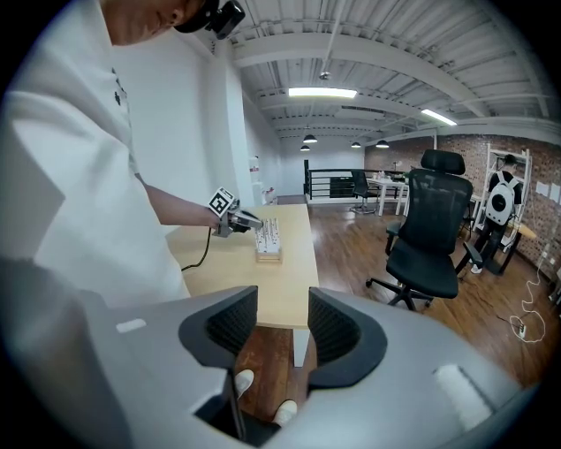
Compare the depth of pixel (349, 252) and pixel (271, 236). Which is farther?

pixel (349, 252)

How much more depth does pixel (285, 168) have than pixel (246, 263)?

475 centimetres

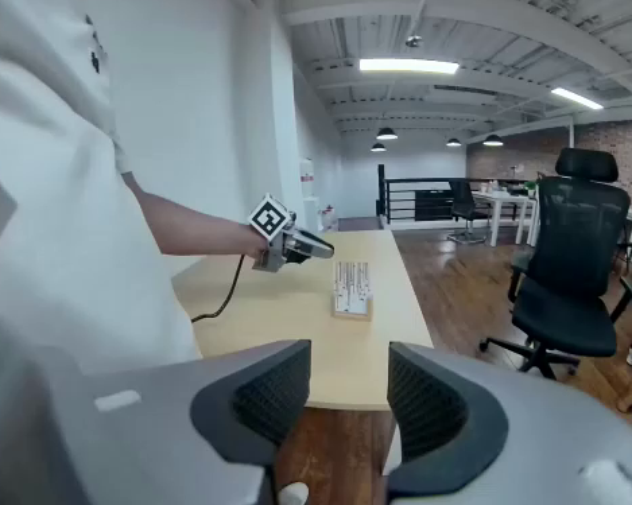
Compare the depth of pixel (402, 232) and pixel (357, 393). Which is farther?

pixel (402, 232)

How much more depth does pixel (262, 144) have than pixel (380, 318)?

94 centimetres

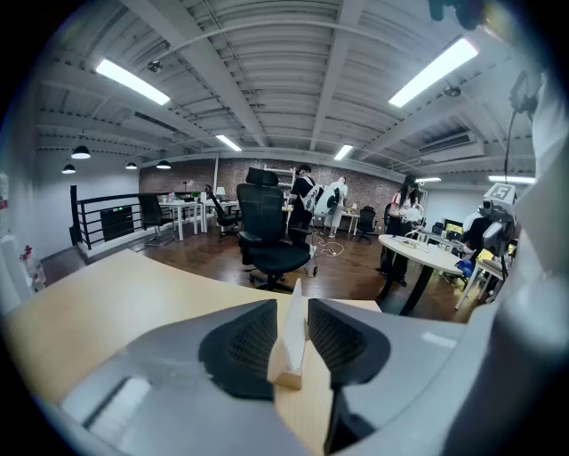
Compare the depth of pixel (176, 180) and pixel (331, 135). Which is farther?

pixel (176, 180)

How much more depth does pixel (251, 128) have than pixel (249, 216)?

146 centimetres

